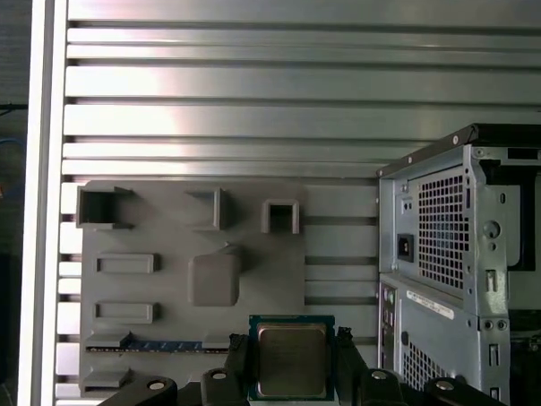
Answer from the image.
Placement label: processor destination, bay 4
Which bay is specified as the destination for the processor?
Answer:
Bay 4
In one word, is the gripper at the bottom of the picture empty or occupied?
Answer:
Occupied
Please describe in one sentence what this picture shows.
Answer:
A black gripper holds a square computer chip above a ribbed metallic surface, with a grey moulded tray on the left and a computer case on the right.
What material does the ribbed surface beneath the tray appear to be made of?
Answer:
Metal, probably aluminium
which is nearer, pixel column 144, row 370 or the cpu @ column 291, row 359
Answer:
the cpu @ column 291, row 359
